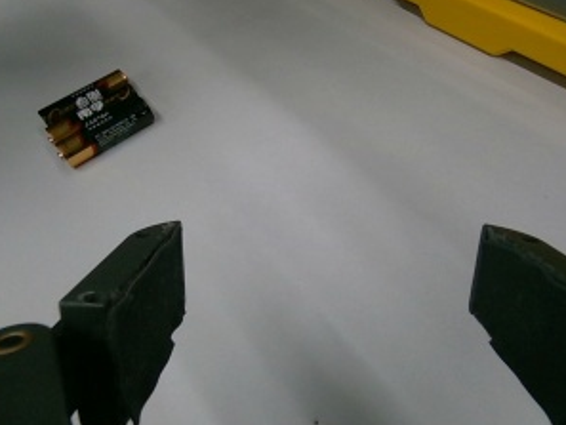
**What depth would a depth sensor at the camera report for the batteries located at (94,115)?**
Approx. 21.8 centimeters

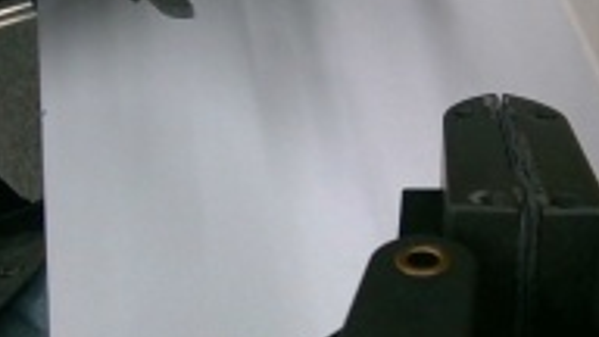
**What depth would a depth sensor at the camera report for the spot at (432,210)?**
Approx. 9.4 centimeters

